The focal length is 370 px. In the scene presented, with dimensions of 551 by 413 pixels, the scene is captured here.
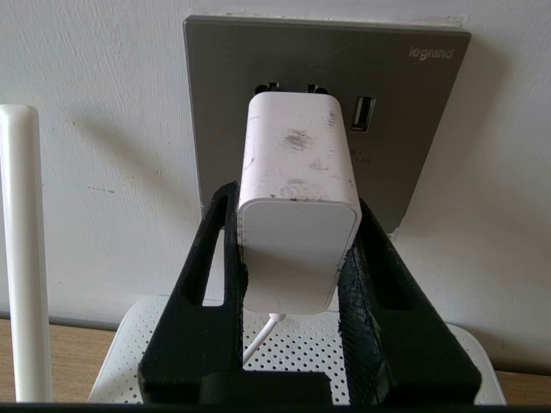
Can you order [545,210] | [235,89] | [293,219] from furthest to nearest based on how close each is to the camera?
1. [545,210]
2. [235,89]
3. [293,219]

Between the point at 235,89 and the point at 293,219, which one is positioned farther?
the point at 235,89

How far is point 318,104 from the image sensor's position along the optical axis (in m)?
0.120

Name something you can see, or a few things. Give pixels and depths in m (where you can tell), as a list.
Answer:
- dark grey wall socket [402, 144]: 0.150 m
- white router [288, 350]
- adapter [299, 171]: 0.097 m

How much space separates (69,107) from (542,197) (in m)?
0.224

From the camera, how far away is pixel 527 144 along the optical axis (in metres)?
0.167

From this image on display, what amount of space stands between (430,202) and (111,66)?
0.159 metres

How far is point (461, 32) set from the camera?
12.5 centimetres

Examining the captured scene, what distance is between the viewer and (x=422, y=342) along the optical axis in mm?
74

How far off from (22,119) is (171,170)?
66mm

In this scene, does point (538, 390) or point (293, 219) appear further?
point (538, 390)

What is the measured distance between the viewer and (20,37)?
142 millimetres

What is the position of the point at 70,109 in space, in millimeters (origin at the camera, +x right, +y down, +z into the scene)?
(-91, -43, 161)

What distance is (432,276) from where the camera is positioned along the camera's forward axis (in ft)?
0.729

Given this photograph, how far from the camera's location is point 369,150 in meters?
0.152

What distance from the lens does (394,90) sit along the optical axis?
0.137 metres

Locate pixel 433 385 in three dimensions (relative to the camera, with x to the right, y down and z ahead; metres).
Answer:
(0.028, 0.032, 0.067)

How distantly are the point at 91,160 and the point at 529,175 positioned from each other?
207mm
